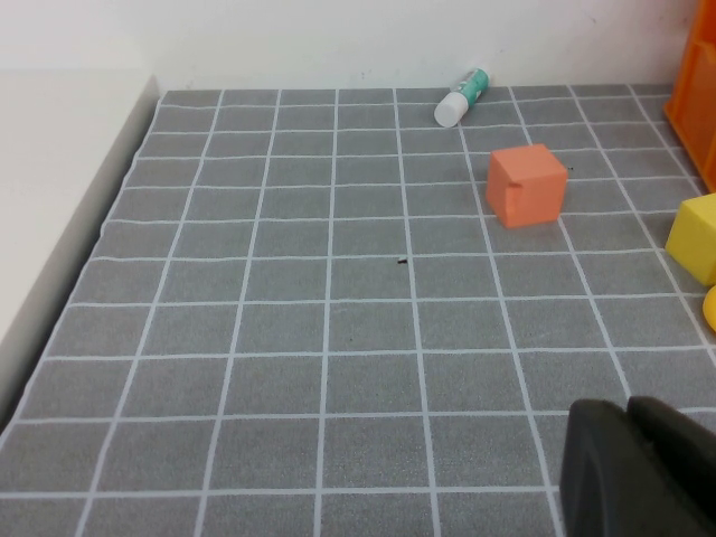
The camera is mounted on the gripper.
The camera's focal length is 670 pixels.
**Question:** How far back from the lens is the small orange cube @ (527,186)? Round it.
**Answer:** The range from the camera to the small orange cube @ (527,186) is 16 in.

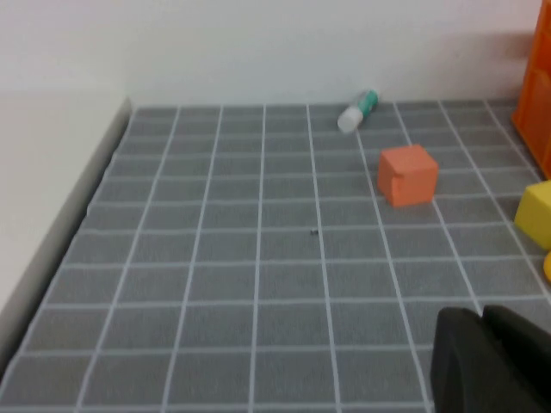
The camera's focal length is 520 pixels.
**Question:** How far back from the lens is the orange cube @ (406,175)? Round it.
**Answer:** The range from the camera to the orange cube @ (406,175) is 17 in.

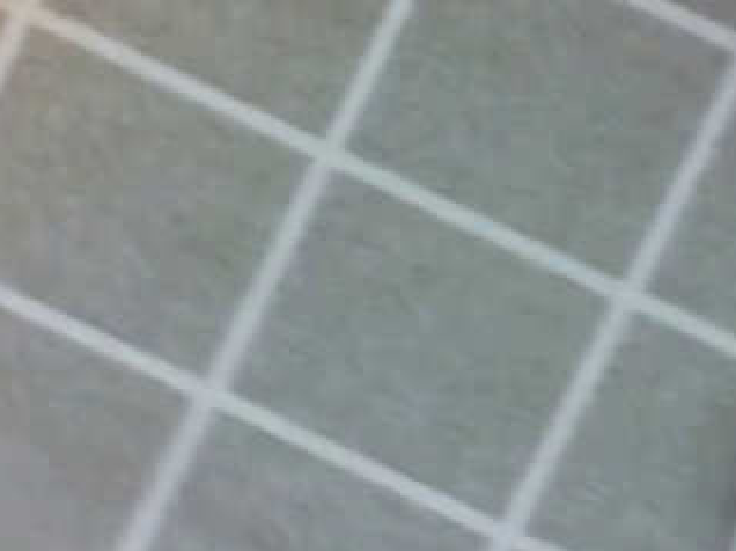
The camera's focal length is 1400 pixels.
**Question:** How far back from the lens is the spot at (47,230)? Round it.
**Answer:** The range from the camera to the spot at (47,230) is 8 in.

